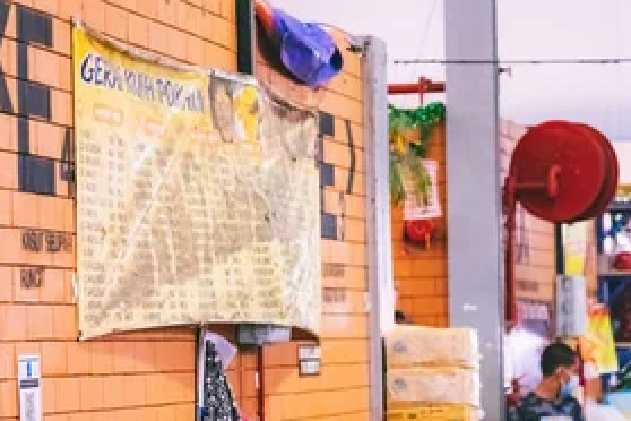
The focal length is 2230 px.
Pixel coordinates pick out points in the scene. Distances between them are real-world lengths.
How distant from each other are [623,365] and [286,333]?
10031 millimetres

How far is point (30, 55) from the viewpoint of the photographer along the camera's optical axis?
7209 millimetres

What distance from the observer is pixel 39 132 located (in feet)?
23.9

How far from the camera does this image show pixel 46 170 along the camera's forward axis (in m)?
7.32

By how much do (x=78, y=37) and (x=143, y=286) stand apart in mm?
1022

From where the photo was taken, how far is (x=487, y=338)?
507 inches

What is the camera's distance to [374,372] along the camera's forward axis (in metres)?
11.5

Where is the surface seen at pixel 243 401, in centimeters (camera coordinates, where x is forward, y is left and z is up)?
(950, 31, -81)

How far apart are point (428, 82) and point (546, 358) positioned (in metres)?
2.28

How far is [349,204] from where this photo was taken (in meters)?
11.3

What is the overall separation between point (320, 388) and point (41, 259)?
3.61 metres

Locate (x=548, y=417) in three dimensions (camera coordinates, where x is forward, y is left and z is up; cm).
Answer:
(1308, -136, -121)

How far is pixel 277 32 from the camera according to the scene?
32.4ft

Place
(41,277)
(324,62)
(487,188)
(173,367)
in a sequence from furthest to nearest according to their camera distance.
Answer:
1. (487,188)
2. (324,62)
3. (173,367)
4. (41,277)

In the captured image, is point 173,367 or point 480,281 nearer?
point 173,367

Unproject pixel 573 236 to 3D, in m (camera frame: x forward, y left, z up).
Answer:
(18.49, -2.12, -0.21)

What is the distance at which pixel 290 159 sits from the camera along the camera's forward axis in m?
10.0

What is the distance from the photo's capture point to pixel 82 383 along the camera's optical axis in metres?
7.56

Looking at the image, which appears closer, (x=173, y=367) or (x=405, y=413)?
(x=173, y=367)

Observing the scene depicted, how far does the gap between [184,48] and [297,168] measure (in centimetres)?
146

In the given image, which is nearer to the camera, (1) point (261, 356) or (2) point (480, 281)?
(1) point (261, 356)

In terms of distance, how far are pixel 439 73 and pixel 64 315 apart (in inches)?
903

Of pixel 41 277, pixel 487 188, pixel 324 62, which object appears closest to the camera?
pixel 41 277
